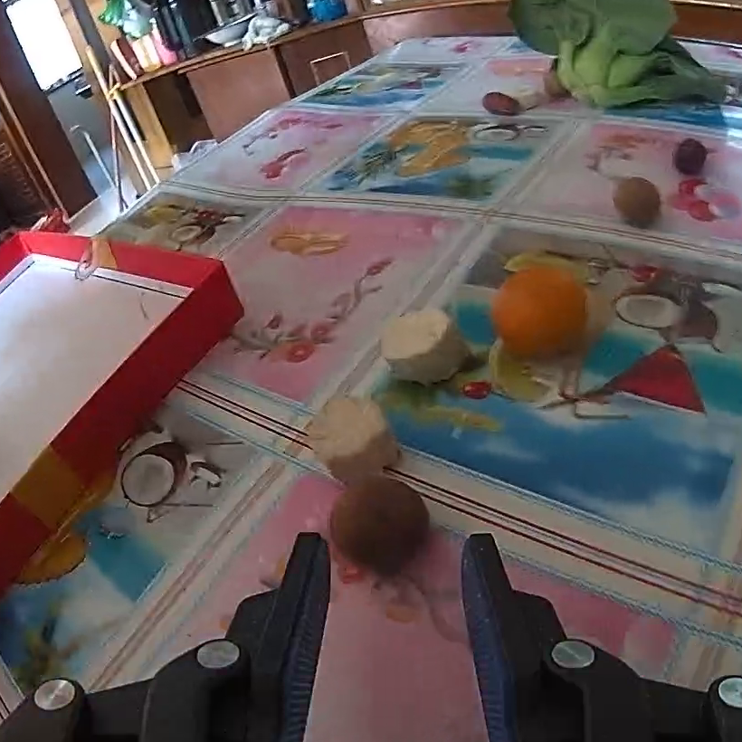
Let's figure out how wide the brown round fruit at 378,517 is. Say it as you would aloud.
One inch.
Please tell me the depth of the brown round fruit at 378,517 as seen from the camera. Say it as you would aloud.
Five inches.
